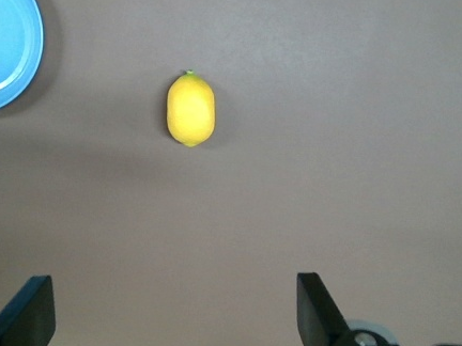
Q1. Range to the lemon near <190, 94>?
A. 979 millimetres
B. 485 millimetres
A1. B

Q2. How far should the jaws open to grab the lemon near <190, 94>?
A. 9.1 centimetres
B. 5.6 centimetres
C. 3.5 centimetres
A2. B

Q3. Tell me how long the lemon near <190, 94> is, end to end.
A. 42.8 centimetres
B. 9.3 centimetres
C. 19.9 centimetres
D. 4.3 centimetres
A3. B

